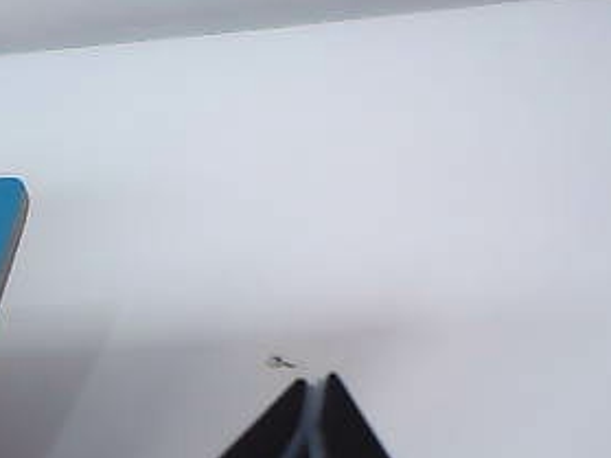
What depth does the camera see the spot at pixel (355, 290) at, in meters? 0.335 meters
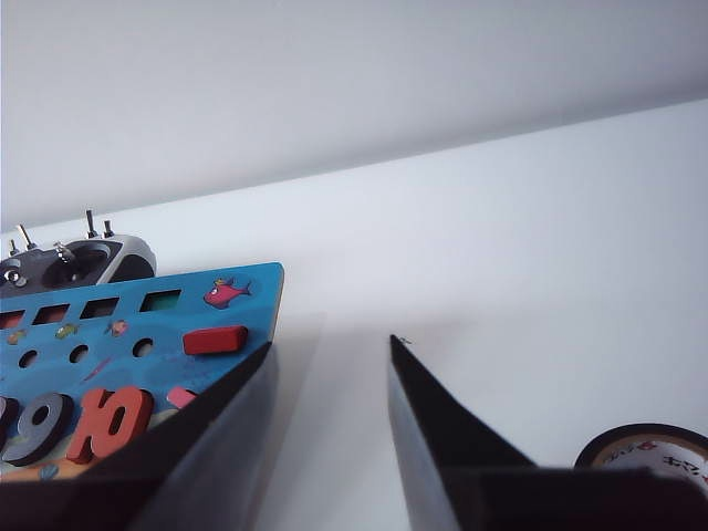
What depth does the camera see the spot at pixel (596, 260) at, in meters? 0.344 meters
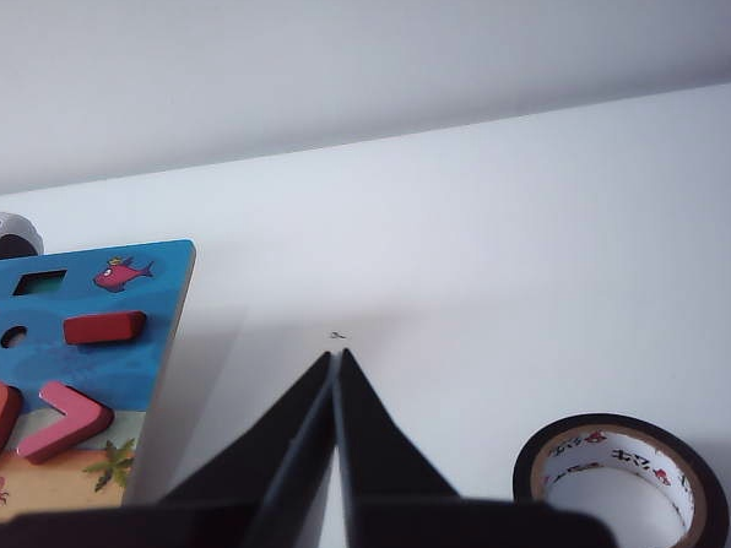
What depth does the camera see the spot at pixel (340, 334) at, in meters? 0.311 meters
